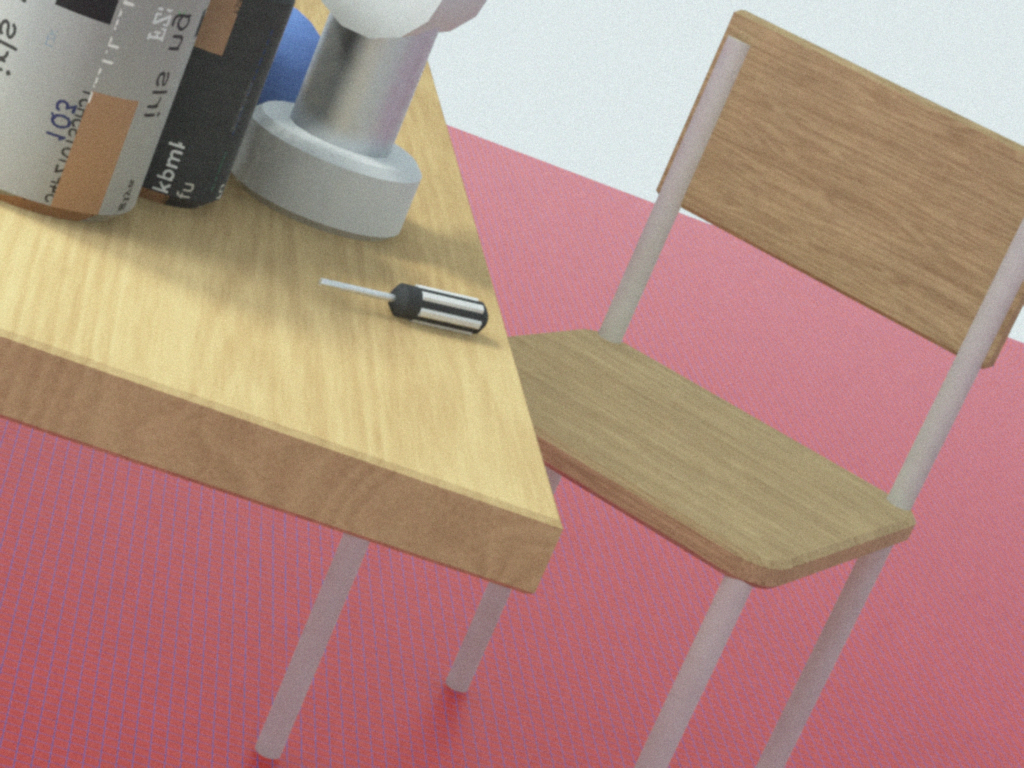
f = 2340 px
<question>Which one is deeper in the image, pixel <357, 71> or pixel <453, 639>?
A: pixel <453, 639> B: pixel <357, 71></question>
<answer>A</answer>
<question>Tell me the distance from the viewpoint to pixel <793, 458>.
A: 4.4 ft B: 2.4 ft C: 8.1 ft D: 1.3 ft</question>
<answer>C</answer>
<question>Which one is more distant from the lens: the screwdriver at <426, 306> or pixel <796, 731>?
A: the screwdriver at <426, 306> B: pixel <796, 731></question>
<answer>B</answer>
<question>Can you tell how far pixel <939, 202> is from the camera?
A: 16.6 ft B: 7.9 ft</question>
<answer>B</answer>
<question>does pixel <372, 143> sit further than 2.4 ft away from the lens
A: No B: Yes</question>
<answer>B</answer>
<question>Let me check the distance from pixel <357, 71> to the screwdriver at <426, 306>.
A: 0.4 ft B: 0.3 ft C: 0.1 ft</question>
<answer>A</answer>
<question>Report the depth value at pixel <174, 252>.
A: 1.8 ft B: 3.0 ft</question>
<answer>B</answer>
